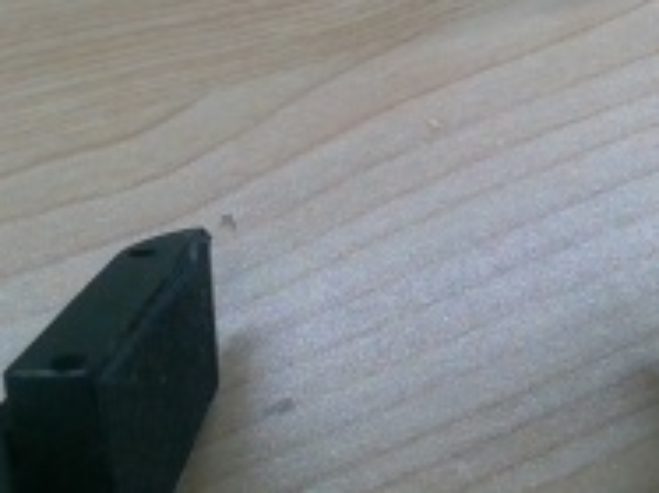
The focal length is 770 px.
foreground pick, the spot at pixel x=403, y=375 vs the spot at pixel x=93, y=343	The spot at pixel x=93, y=343
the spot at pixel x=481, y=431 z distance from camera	139 millimeters
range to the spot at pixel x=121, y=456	75 millimeters
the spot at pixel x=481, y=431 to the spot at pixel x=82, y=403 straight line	87 millimeters
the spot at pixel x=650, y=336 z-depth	148 millimeters
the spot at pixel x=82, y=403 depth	71 millimeters
